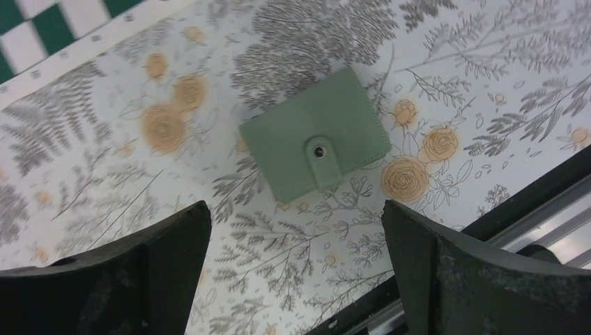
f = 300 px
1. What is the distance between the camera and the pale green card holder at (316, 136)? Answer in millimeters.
242
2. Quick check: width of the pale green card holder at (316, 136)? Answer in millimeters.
102
